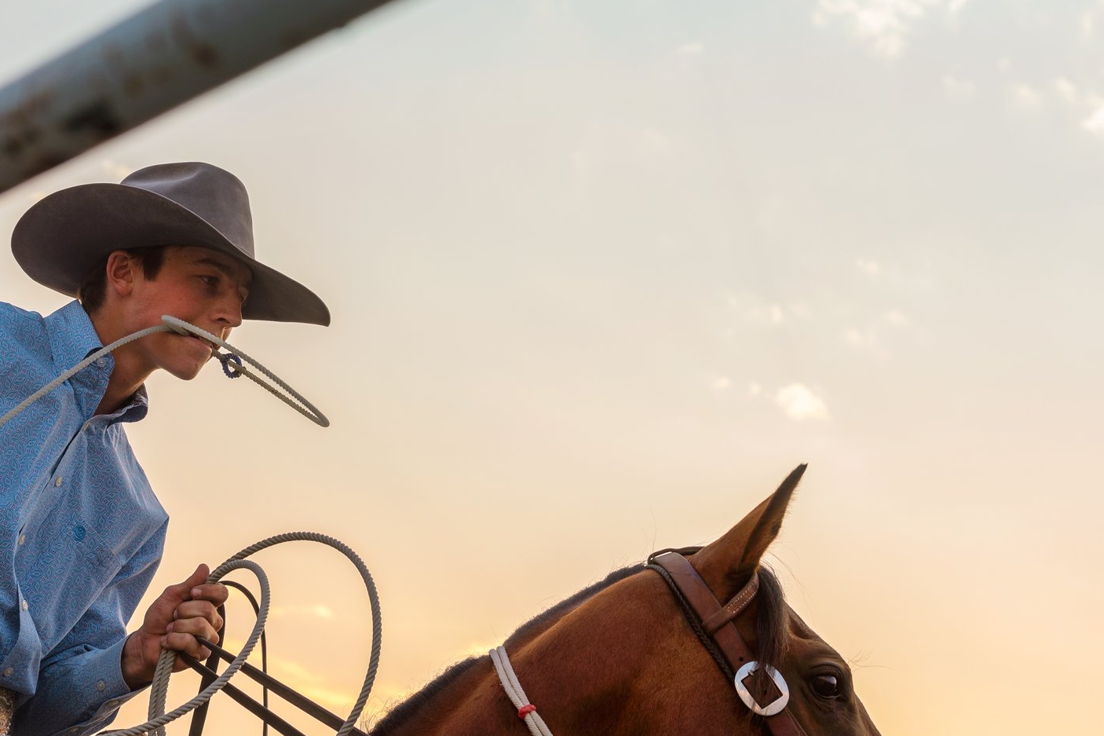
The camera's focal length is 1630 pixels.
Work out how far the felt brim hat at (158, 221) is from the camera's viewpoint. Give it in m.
2.19
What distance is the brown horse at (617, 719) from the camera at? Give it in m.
1.93
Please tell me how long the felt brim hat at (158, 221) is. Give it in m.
0.42
